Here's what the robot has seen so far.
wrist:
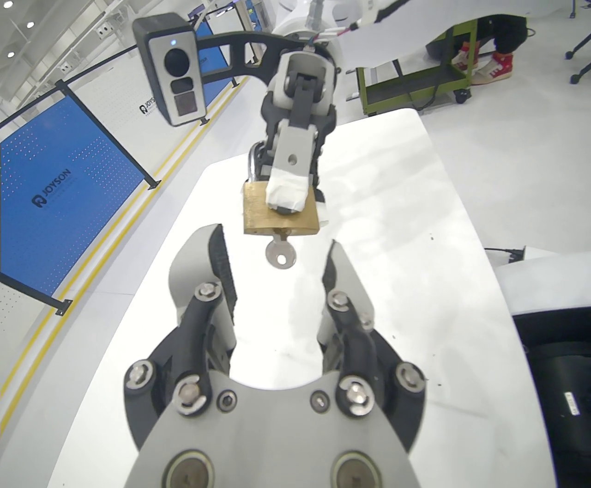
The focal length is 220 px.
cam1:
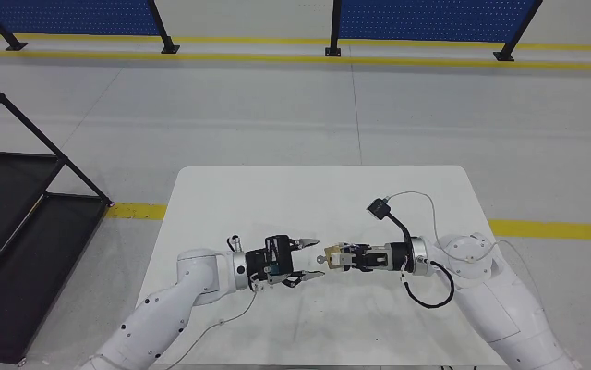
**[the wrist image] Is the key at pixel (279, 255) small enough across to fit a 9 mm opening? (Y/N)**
N

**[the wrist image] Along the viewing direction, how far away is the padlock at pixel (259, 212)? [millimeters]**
128

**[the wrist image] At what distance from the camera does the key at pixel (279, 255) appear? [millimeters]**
141

